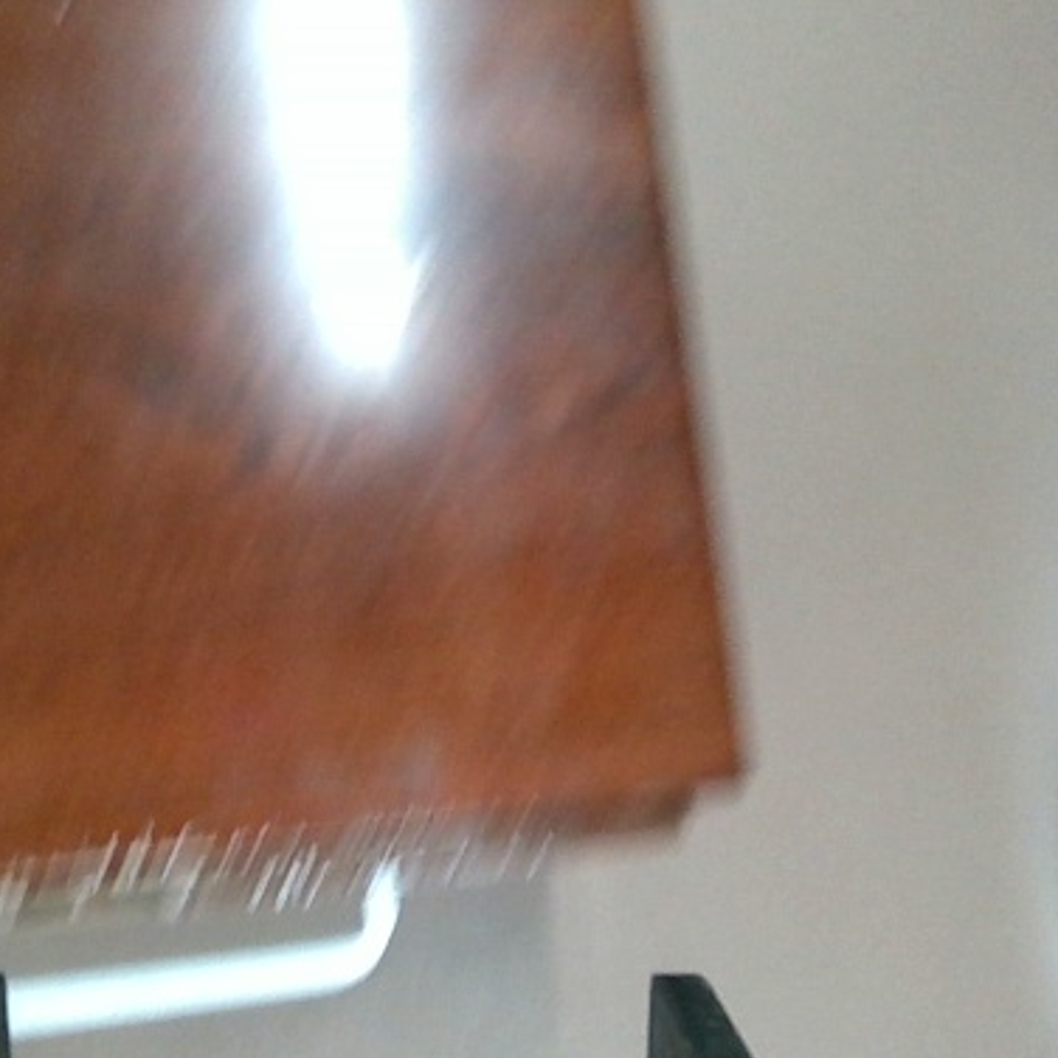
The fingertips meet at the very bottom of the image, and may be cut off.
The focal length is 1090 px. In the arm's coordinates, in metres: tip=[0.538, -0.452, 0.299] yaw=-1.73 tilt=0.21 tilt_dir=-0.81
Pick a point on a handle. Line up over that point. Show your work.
Handle: pixel (198, 986)
Spot straight below the gripper: (304, 909)
Error right in the picture: about -0.038 m
Error up in the picture: about -0.069 m
Picture right, in the arm's axes = (cos(yaw), sin(yaw)) = (cos(-1.73), sin(-1.73)) = (-0.159, -0.987)
Picture up, in the arm's axes = (-sin(yaw), cos(yaw)) = (0.987, -0.159)
Move = error right * picture right + error up * picture up = -0.038 * (-0.159, -0.987) + (-0.069) * (0.987, -0.159) = (-0.062, 0.048) m
Goal = tip + move = (0.538, -0.452) + (-0.062, 0.048) = (0.476, -0.404) m
Distance to move = sqrt((-0.062)^2 + 0.048^2) = 0.078 m
Already lined up (within 0.02 m)? 0.078 >= 0.02, so no
